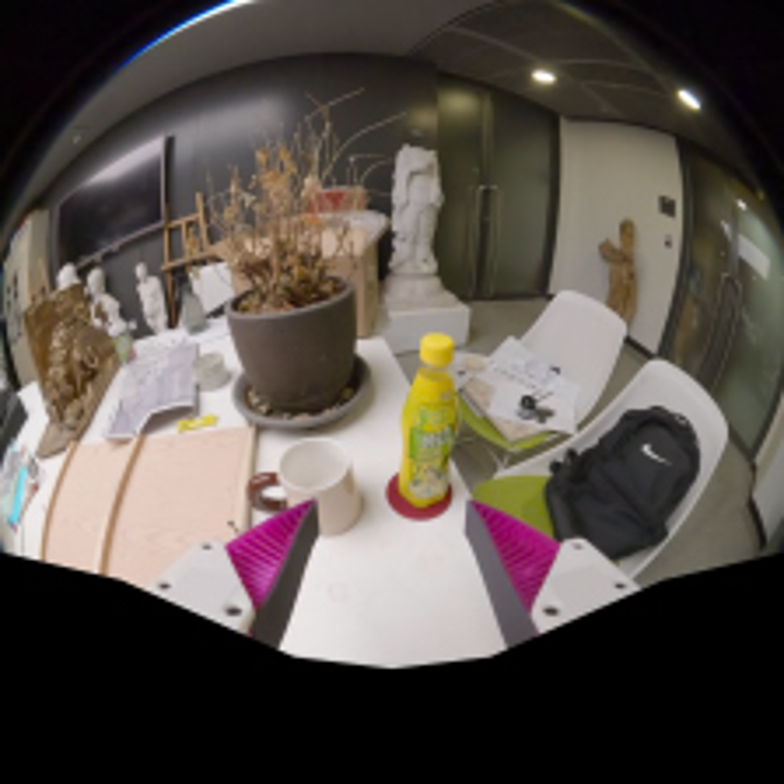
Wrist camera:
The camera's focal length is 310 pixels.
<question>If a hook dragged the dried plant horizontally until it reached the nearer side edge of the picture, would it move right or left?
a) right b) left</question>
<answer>b</answer>
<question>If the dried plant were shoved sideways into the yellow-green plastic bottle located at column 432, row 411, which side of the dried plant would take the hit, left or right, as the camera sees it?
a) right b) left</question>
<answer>a</answer>
